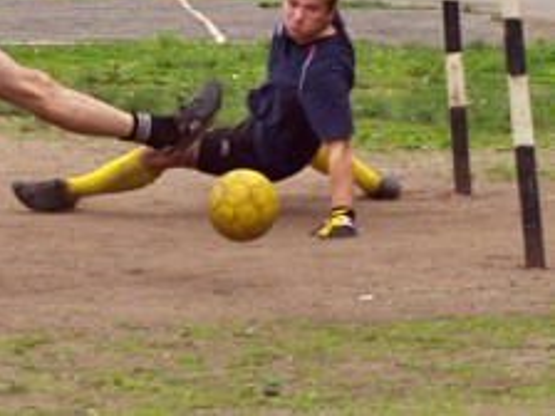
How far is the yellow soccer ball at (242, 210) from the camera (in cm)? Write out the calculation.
Opposite edges: (206, 205), (278, 205)
Actual size ≈ 24.1 cm
Apparent size = 278 - 206 = 72 px
Focal length ≈ 2790 px
Distance = focal length × actual size / apparent size = 2790 × 24.1 / 72 = 933.9 cm
